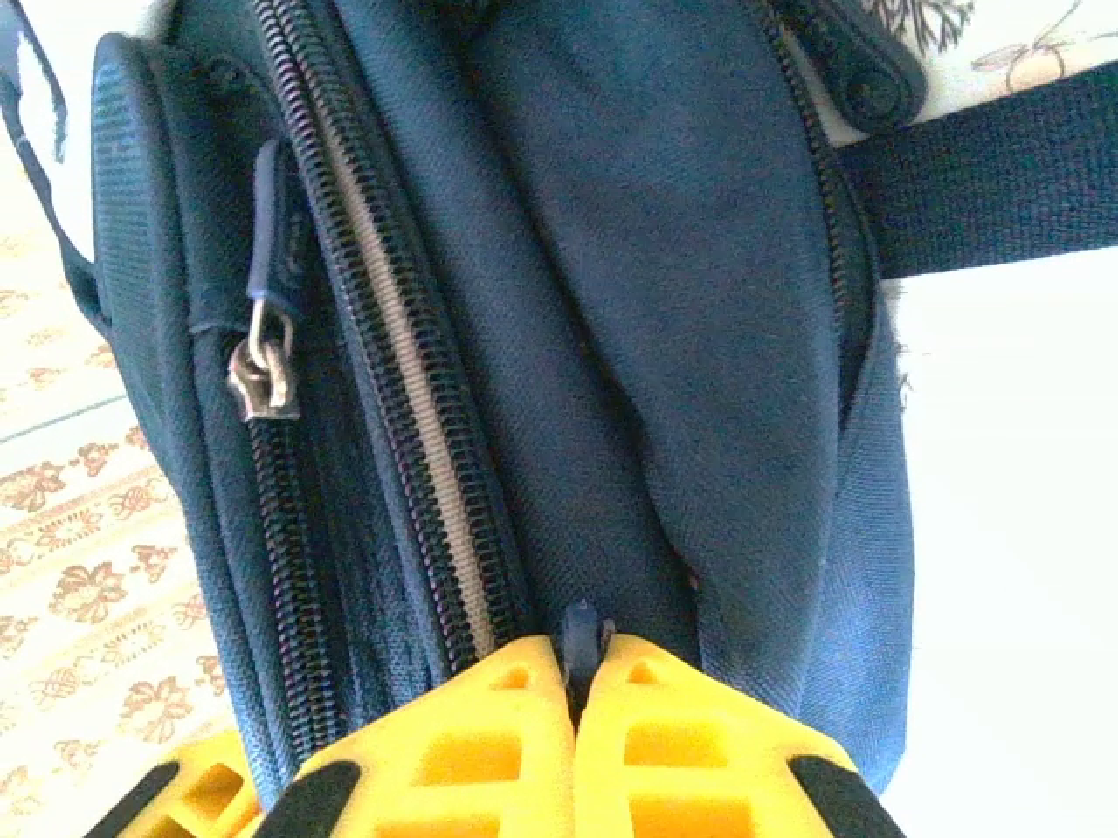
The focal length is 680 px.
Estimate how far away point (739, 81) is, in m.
0.097
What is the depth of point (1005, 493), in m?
0.121
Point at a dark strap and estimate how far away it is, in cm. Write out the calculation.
Pixel: (975, 166)
Edge pixels: (978, 106), (1025, 256)
Apparent size = sqrt((1025 - 978)^2 + (256 - 106)^2) = 157 px
Real size: about 2.3 cm
Depth = focal length * real size / apparent size = 680 * 2.3 / 157 = 10.0 cm
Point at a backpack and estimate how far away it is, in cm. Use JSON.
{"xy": [486, 306], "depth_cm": 9.8}
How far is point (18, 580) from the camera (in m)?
0.682
